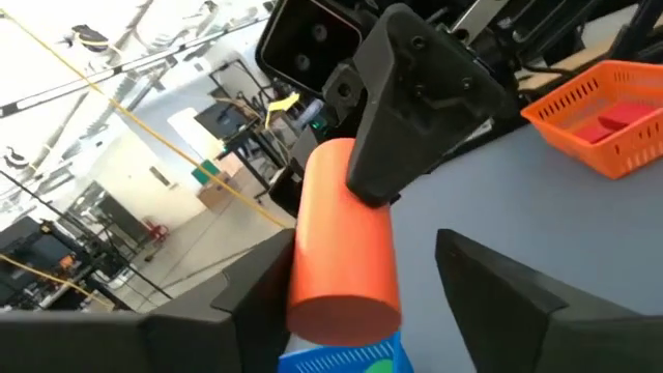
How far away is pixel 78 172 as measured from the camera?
4.384m

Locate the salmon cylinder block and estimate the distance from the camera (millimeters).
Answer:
[342,238], 91 millimeters

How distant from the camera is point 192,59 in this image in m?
4.783

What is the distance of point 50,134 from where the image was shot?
4.102 metres

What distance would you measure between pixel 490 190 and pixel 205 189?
5.492 meters

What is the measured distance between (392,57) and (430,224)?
0.382m

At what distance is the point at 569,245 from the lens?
313 mm

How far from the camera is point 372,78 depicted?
5.17 inches

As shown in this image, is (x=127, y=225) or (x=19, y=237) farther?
(x=127, y=225)

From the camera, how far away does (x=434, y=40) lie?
0.416 ft

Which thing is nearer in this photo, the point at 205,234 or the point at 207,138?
the point at 207,138

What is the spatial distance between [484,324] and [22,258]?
3008mm

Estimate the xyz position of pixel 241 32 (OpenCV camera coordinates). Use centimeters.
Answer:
(-142.0, -241.6, 513.0)

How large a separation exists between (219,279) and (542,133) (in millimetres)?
468

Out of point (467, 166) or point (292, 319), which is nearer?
point (292, 319)

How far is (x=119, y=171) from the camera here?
4.764m

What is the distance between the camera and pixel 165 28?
4.026 m

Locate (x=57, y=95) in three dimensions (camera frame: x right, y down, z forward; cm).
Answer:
(-287.1, -97.5, 344.2)
